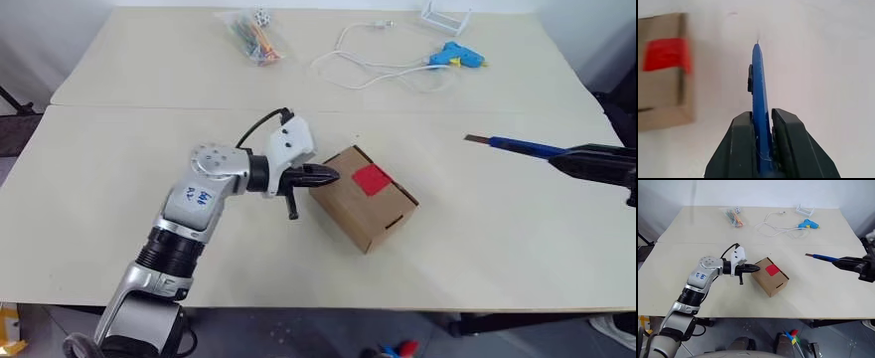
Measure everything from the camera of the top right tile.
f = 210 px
how far away is the spot at pixel <771, 150> from the camera in this shot
A rough figure will do. Answer in a sentence. In camera coordinates, the spot at pixel <771, 150> has a depth of 3 inches.
Answer this for the image: the blue cutter seen at <759, 99> closer to the camera than the spot at pixel <674, 24>? (yes/no) Yes
Depth to the spot at pixel <681, 18>, please. A rough figure will do. Answer in a sentence. Seen from the camera, the spot at pixel <681, 18> lies at a depth of 11 inches.
